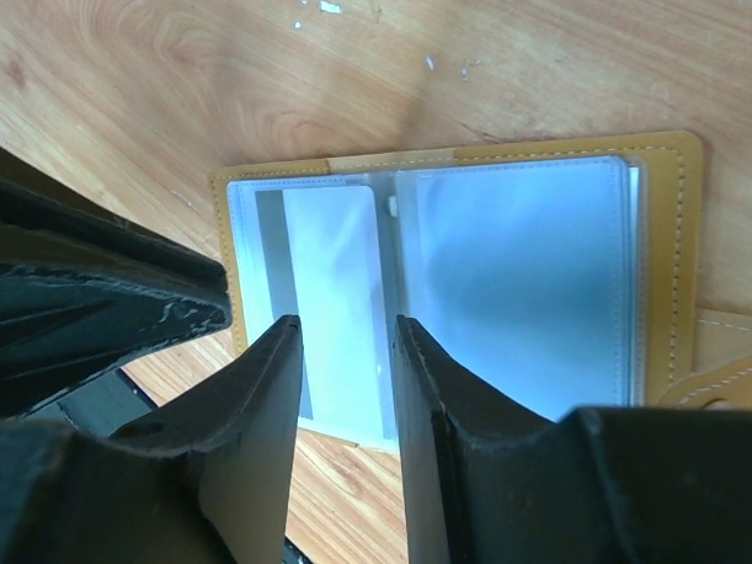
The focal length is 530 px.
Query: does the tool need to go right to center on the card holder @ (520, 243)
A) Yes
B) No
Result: A
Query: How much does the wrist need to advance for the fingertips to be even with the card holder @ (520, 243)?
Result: 1.5 cm.
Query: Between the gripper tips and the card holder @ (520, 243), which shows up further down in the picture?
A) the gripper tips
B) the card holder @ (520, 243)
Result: A
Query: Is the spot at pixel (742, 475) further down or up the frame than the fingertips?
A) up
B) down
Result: B
